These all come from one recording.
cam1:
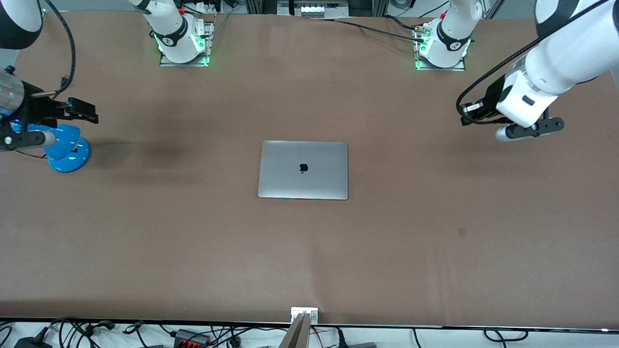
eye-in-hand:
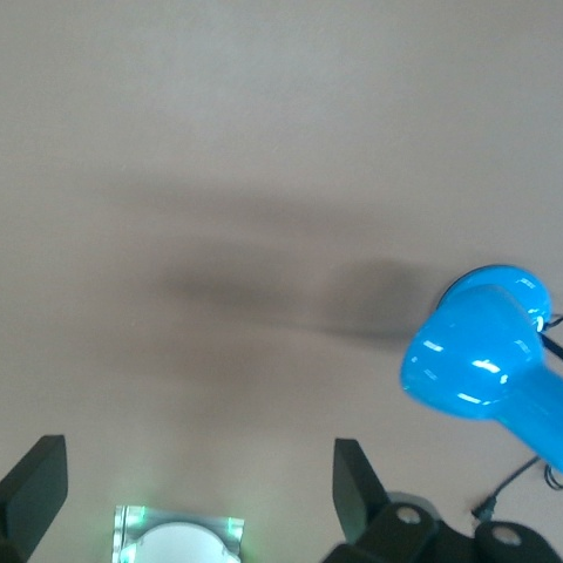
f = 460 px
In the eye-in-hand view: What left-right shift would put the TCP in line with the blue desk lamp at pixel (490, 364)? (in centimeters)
19.2 cm to the right.
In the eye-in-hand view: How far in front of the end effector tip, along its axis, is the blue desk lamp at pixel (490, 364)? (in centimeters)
15.1 cm.
